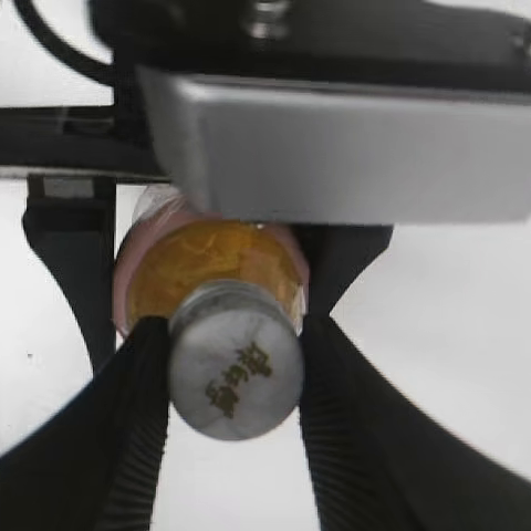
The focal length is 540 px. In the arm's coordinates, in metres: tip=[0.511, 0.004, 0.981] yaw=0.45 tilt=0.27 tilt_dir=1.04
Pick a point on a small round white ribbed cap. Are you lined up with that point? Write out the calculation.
Small round white ribbed cap: at (235, 374)
Spot straight below the gripper: (237, 359)
Error right in the image ≈ -0.003 m
Error up in the image ≈ 0.003 m
Image right, in the arm's axes = (cos(yaw), sin(yaw)) = (cos(0.45), sin(0.45)) = (0.900, 0.435)
Image up, in the arm's axes = (-sin(yaw), cos(yaw)) = (-0.435, 0.900)
Move = error right × image right + error up × image up = -0.003 × (0.900, 0.435) + 0.003 × (-0.435, 0.900) = (-0.004, 0.001) m
New position = tip + move = (0.511, 0.004) + (-0.004, 0.001) = (0.507, 0.005) m
Length of the move = √((-0.004)² + 0.001²) = 0.004 m
Lined up (within 0.02 m)? 0.004 < 0.02, so yes
